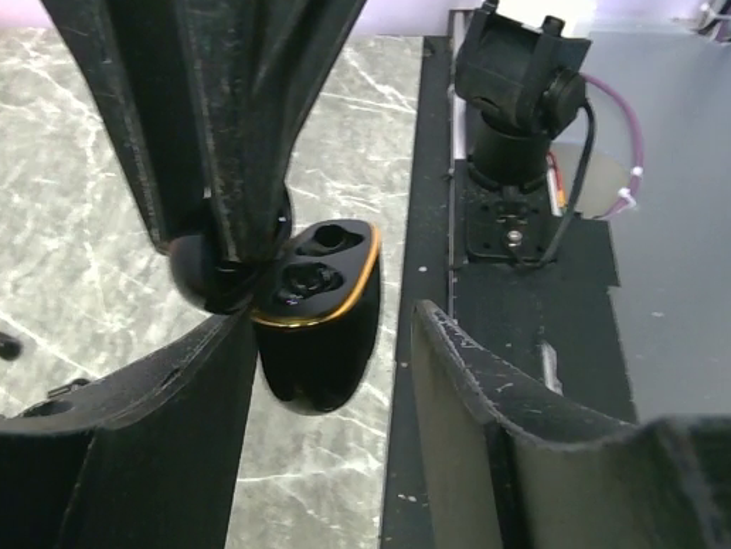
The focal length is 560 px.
(1) So how far away from us is the black earbud at pixel (316, 309) in this picture?
Solution: Roughly 4.3 inches from the viewpoint.
(2) Determine the physical width of the black earbud at pixel (316, 309).
Solution: Best guess: 1.1 inches.
